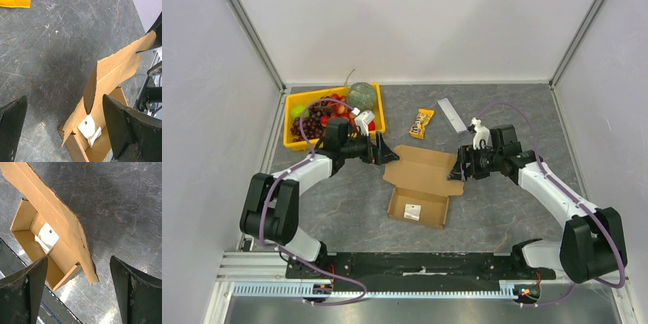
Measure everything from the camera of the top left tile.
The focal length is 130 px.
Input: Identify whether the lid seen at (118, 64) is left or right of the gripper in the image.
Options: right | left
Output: right
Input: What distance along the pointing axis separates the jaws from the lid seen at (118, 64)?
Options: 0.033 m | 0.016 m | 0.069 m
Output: 0.069 m
